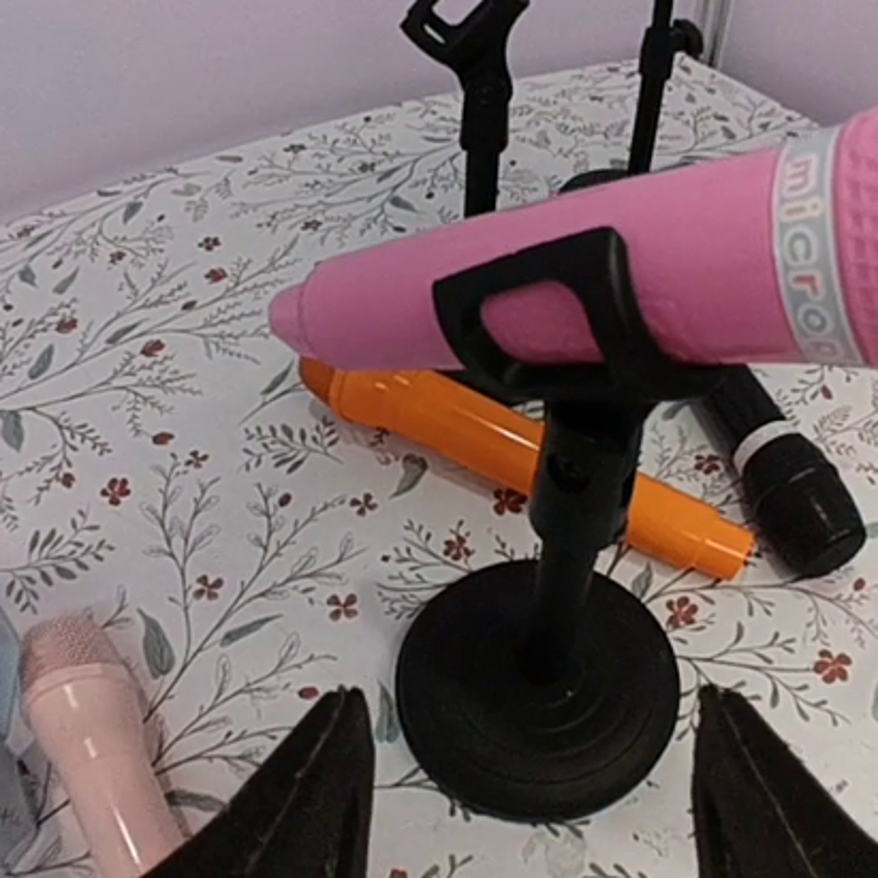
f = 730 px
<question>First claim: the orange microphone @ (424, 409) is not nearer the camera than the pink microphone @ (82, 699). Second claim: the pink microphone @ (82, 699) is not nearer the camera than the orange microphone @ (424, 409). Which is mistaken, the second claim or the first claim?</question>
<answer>the second claim</answer>
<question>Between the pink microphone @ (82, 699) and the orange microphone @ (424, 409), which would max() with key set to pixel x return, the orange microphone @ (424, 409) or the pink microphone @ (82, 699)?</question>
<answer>the orange microphone</answer>
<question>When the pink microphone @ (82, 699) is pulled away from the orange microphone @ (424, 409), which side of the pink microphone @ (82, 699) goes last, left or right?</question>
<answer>right</answer>
